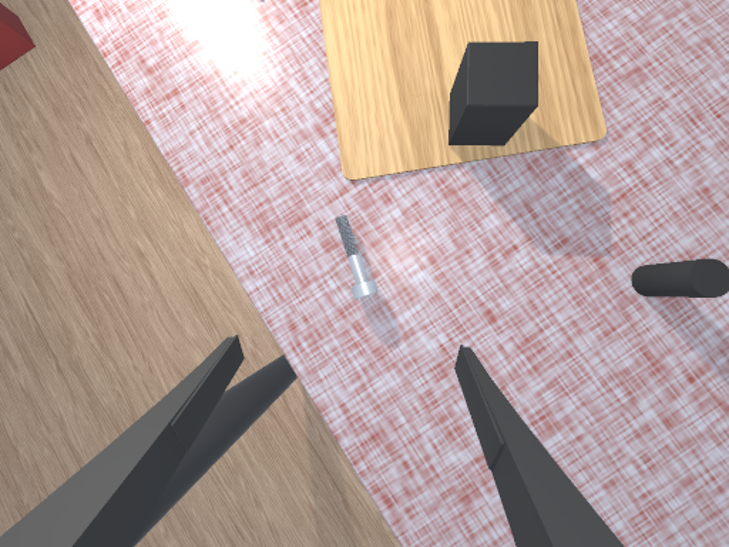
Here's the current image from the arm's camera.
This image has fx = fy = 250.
<question>Which of the two, pixel (x=167, y=365) or the block at (x=493, y=91), is further from the camera?</question>
<answer>pixel (x=167, y=365)</answer>
<question>Which of these two is further from the camera: pixel (x=180, y=324), the cylinder at (x=682, y=279)?</question>
<answer>pixel (x=180, y=324)</answer>
<question>Report the depth value at the bolt at (x=355, y=261). I need it in cm.</question>
<answer>22.6</answer>
